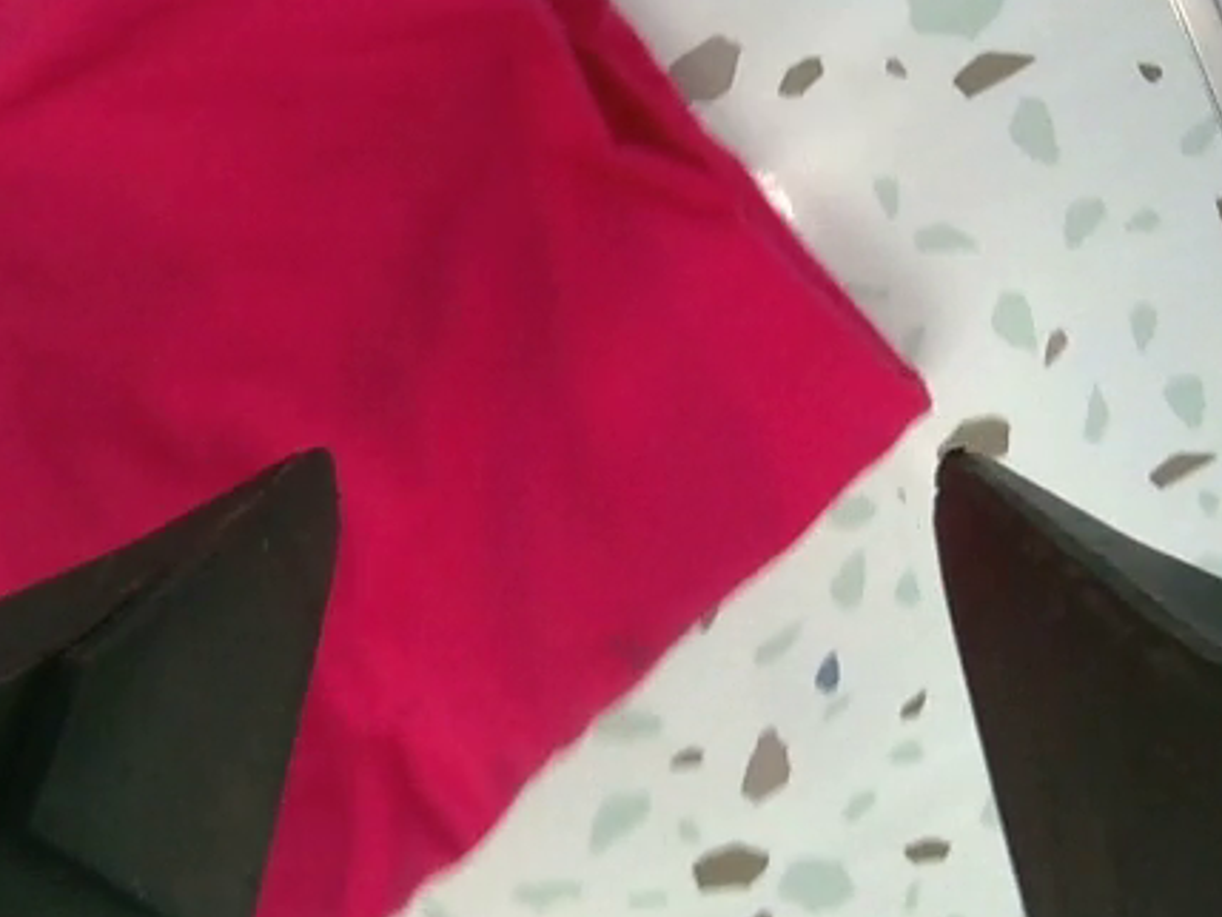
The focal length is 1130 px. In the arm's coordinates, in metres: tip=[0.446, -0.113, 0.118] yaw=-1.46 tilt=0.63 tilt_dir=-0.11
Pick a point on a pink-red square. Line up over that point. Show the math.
Pink-red square: pixel (280, 357)
Going straight down, the gripper lands at: (573, 324)
Gap right in the picture: about -0.057 m
Gap up in the picture: about -0.002 m
Picture right, in the arm's axes = (cos(yaw), sin(yaw)) = (cos(-1.46), sin(-1.46)) = (0.111, -0.994)
Picture up, in the arm's axes = (-sin(yaw), cos(yaw)) = (0.994, 0.111)
Move = gap right * picture right + gap up * picture up = -0.057 * (0.111, -0.994) + (-0.002) * (0.994, 0.111) = (-0.008, 0.056) m
Target = tip + move = (0.446, -0.113) + (-0.008, 0.056) = (0.438, -0.057) m
Distance to move = sqrt((-0.008)^2 + 0.056^2) = 0.057 m
Lined up before moving (within 0.02 m)? 0.057 >= 0.02, so no
